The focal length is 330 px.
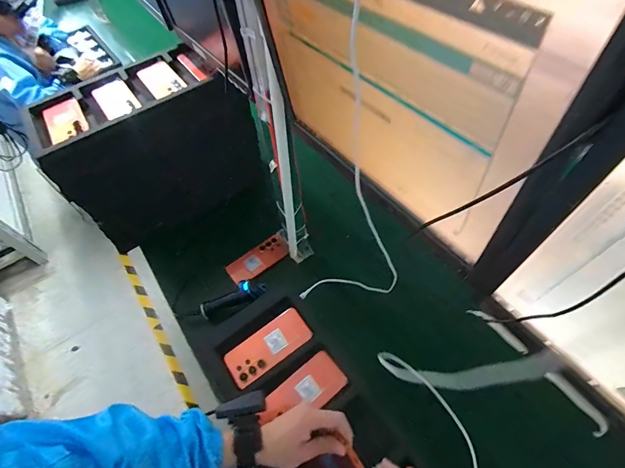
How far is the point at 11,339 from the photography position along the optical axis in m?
1.45

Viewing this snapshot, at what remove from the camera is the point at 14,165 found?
4.824ft

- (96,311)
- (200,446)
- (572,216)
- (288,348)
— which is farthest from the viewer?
(96,311)

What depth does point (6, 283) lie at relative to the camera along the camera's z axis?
1.69 meters

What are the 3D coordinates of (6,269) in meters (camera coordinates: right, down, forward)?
(-1.587, 0.186, 1.697)

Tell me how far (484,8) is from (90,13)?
2429 millimetres

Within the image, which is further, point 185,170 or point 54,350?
point 54,350

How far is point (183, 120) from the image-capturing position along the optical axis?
0.79m

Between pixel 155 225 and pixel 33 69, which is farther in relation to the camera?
pixel 33 69

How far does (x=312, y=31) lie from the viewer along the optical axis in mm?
380

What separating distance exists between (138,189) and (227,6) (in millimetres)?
541

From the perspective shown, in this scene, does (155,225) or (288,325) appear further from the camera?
(155,225)

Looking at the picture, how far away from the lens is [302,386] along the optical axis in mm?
612

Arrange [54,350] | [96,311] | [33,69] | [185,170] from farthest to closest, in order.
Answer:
[96,311], [54,350], [33,69], [185,170]

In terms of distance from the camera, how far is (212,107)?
0.80 metres

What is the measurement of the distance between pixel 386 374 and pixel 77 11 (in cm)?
242.5

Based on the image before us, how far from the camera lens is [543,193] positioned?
0.738 ft

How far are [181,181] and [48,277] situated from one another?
1.36 metres

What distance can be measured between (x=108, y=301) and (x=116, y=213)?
105.8 cm

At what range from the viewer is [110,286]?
1.71 metres

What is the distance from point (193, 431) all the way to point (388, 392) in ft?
1.12

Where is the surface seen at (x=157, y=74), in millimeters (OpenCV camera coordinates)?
(-396, -409, 840)

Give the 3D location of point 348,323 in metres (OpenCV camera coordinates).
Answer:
(0.070, 0.178, 0.652)
